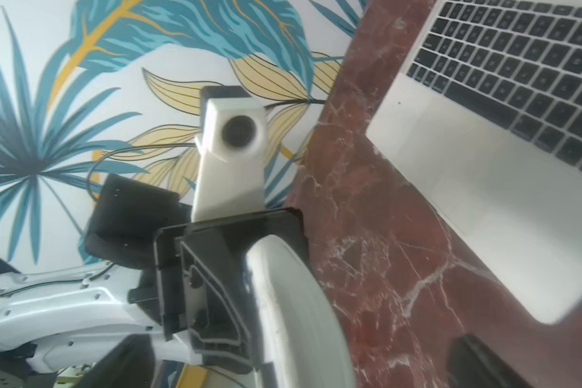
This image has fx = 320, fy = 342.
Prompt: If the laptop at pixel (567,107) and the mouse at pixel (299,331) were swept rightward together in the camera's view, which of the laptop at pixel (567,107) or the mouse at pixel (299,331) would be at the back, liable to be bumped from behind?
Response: the mouse

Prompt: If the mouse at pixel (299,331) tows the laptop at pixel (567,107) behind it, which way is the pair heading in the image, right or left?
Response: left

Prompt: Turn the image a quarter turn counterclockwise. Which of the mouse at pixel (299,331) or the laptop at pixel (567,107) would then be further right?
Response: the mouse

